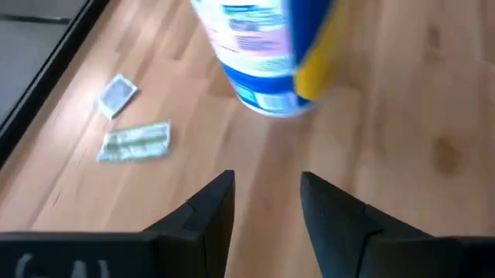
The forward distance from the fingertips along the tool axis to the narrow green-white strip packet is one hundred eighty-seven millimetres.
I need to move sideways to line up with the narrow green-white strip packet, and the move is one hundred forty-three millimetres to the left.
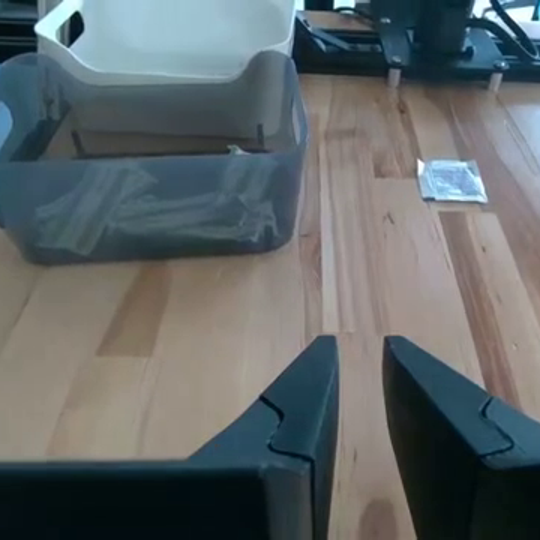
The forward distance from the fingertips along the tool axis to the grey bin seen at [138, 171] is one hundred seventy-six millimetres.
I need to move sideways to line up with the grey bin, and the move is one hundred eleven millimetres to the left.
